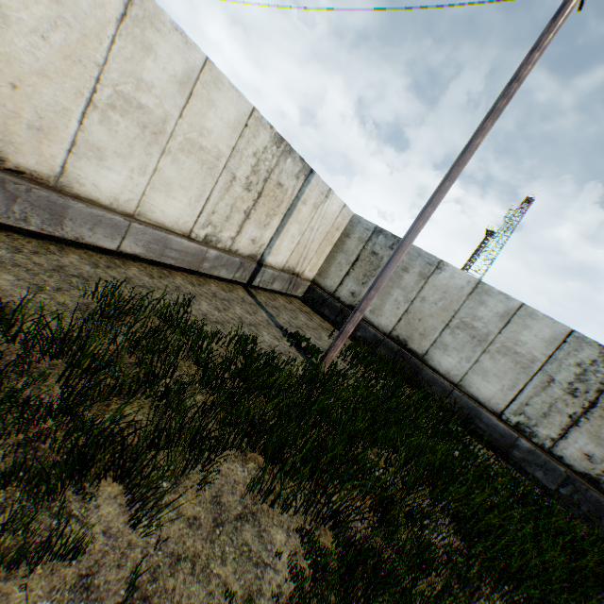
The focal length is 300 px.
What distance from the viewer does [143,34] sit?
165 inches

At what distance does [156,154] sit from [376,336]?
25.8ft

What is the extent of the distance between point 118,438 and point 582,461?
1002 centimetres

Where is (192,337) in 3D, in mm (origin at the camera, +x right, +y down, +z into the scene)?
(-1559, 502, 4281)

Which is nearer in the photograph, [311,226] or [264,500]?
[264,500]

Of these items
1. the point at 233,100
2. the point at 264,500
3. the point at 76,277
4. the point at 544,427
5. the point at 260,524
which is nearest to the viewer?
the point at 260,524

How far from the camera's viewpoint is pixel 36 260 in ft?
13.7

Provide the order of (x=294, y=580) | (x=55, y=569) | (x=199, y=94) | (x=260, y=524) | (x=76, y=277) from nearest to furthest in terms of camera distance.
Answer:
(x=55, y=569), (x=294, y=580), (x=260, y=524), (x=76, y=277), (x=199, y=94)

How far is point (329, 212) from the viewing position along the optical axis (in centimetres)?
985

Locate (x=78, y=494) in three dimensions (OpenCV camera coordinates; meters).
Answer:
(-1.50, 1.29, 2.03)

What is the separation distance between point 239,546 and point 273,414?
4.44 feet

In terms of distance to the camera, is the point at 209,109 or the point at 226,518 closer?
the point at 226,518

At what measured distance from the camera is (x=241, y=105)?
575 centimetres

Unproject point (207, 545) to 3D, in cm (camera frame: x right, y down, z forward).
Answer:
(-69, 178, 221)

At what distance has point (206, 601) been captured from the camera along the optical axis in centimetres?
192

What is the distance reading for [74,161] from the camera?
444cm

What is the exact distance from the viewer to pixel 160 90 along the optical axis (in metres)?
4.71

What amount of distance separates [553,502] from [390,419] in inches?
177

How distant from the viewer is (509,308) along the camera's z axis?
8367 mm

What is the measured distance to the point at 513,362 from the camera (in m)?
8.19

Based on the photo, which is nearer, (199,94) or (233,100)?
(199,94)

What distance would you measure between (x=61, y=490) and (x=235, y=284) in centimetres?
690

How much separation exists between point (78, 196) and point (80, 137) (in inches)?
34.4
